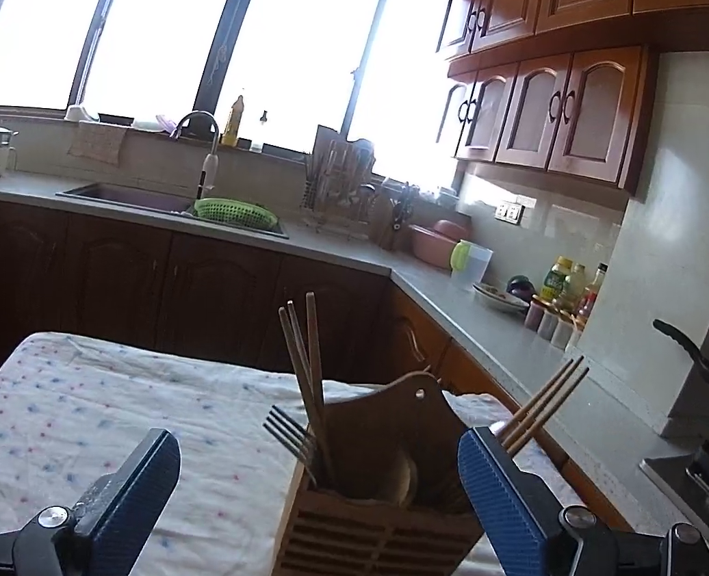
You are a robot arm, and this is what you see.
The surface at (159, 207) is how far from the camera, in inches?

56.7

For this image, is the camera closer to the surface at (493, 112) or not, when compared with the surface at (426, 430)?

no

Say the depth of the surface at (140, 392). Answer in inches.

17.7

